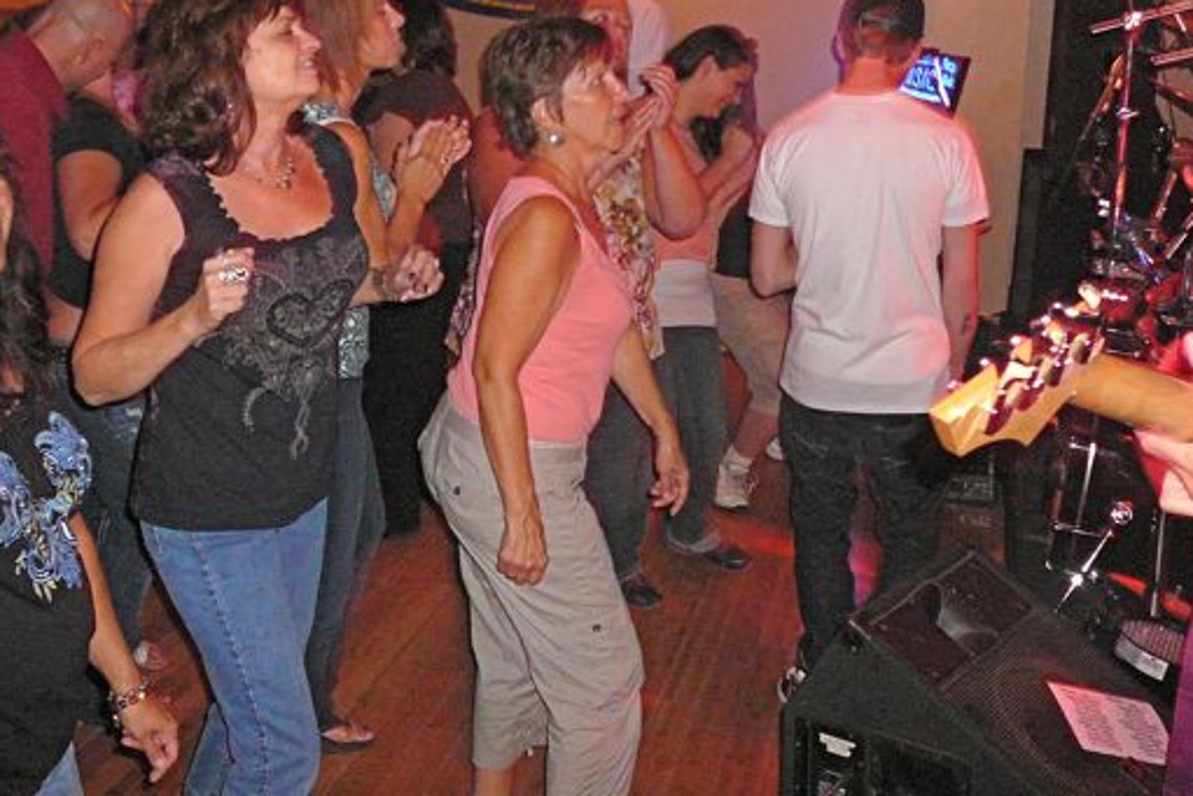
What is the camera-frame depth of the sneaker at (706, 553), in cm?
458.9
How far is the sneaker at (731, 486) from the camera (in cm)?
516.1
